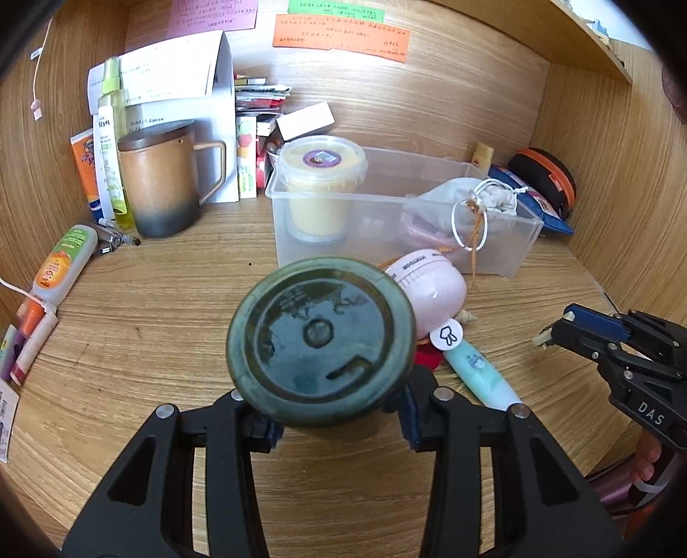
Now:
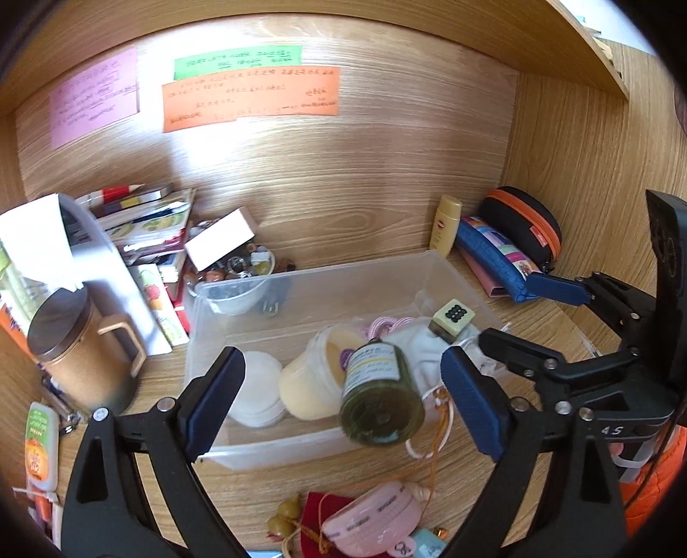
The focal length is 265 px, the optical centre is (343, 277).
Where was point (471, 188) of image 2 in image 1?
[503, 146]
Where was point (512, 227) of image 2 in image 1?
[534, 175]
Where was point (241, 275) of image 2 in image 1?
hidden
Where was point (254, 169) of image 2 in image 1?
[337, 87]
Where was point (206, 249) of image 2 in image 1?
[294, 124]
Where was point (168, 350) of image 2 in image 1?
[234, 199]
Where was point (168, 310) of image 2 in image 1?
[250, 161]
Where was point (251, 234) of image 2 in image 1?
[333, 121]
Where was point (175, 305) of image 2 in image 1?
[257, 158]
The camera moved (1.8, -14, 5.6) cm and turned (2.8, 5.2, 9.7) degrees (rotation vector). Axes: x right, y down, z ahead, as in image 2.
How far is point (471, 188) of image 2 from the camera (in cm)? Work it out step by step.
Same point in image 1: (503, 146)
Lens distortion: too large to triangulate
Depth by eye ≈ 40.4 cm
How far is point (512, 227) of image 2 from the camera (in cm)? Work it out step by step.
Same point in image 1: (534, 175)
Lens distortion: too large to triangulate
Depth by eye ≈ 33.2 cm
